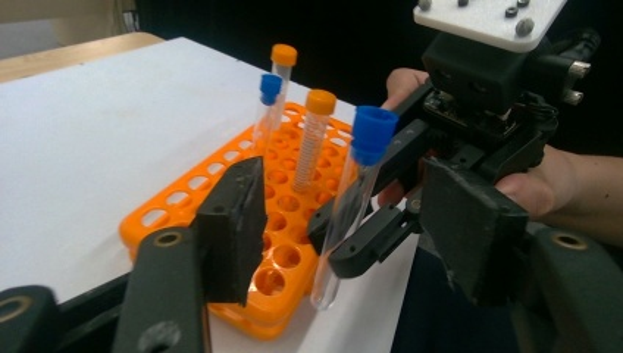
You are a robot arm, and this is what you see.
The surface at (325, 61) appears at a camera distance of 1108 millimetres.
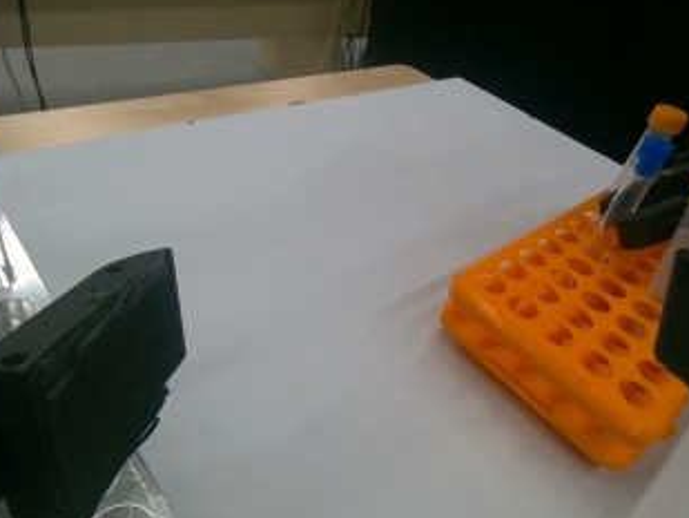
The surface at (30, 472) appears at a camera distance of 60 millimetres.
